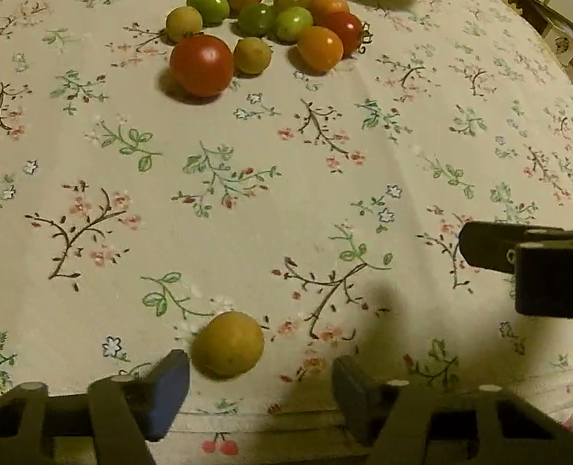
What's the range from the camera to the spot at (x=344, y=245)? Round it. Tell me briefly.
The depth at the spot at (x=344, y=245) is 21 cm.

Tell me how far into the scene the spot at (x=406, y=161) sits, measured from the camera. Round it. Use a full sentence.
The camera is separated from the spot at (x=406, y=161) by 26 cm.

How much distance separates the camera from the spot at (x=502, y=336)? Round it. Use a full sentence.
The distance between the lens and the spot at (x=502, y=336) is 20 cm.

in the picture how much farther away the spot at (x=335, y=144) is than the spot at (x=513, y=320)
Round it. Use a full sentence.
Relative to the camera, the spot at (x=335, y=144) is deeper than the spot at (x=513, y=320) by 4 cm.

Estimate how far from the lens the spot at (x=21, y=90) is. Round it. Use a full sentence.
Measured from the camera, the spot at (x=21, y=90) is 21 cm away.

